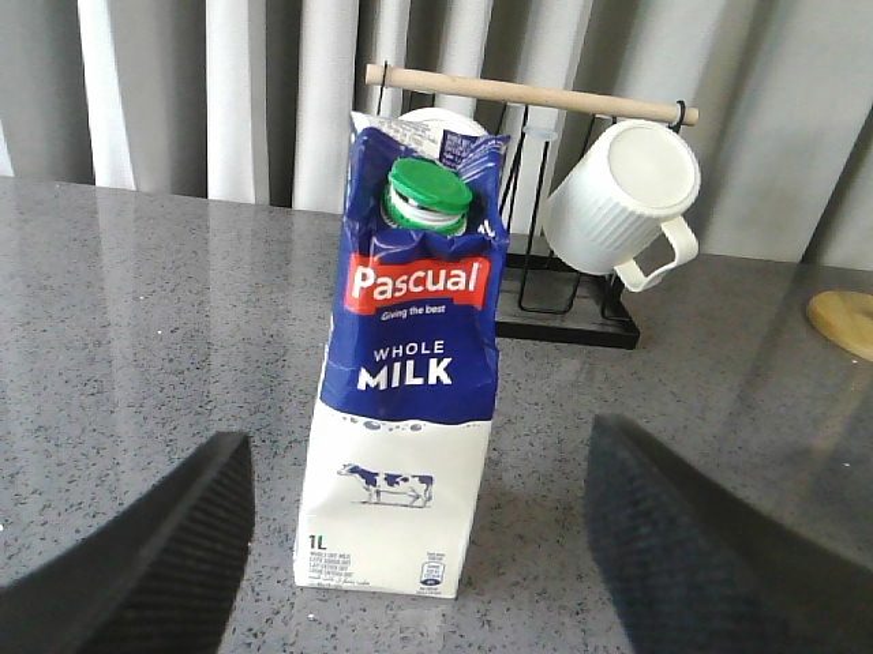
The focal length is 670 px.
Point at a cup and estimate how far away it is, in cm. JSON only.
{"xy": [625, 196], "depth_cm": 43.4}
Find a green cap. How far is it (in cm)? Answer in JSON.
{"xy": [426, 183], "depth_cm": 22.8}
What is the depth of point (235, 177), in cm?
65.8
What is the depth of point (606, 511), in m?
0.106
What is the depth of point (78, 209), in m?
0.607
